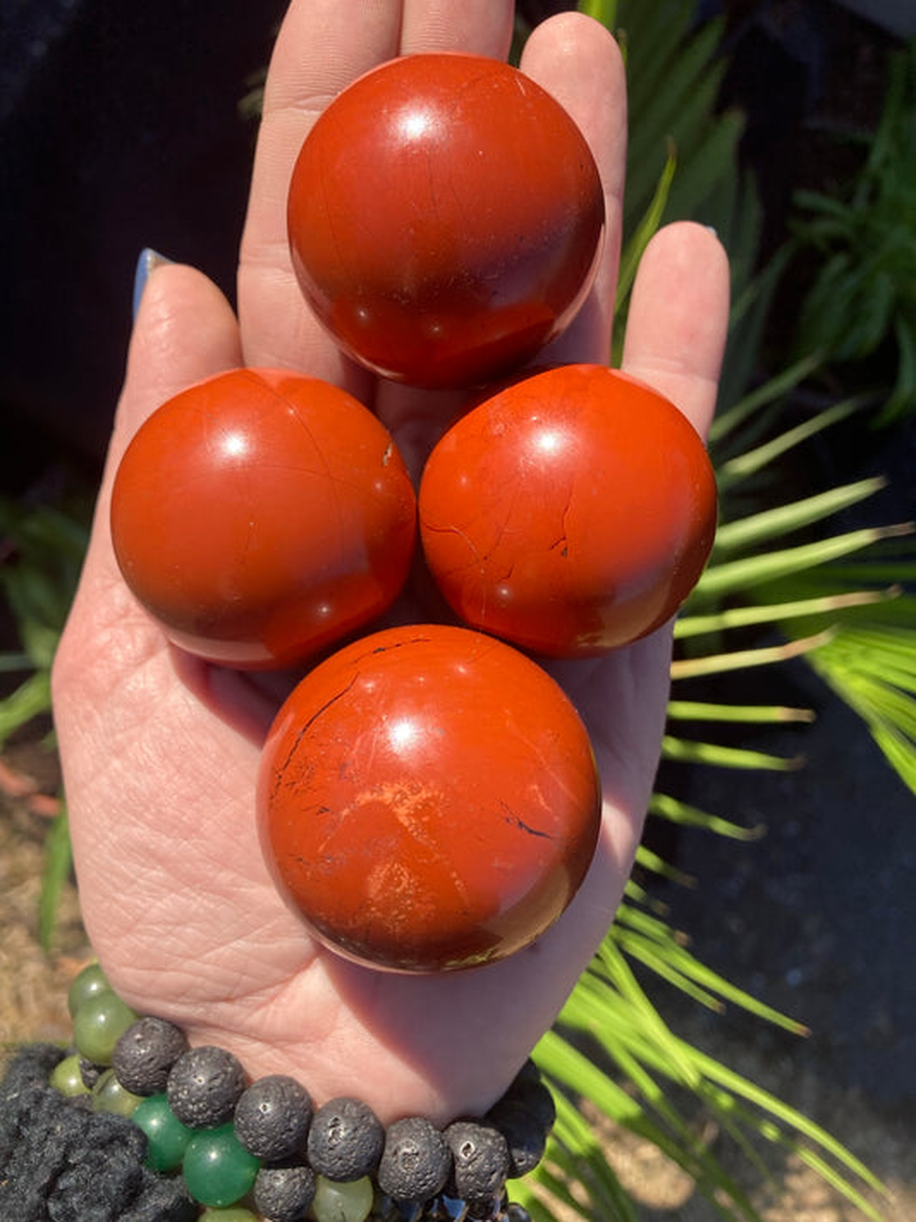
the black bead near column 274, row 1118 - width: 1.2 cm
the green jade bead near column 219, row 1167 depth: 23.0 cm
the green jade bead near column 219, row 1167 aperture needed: 1.1 cm
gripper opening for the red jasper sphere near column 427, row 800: 4.4 cm
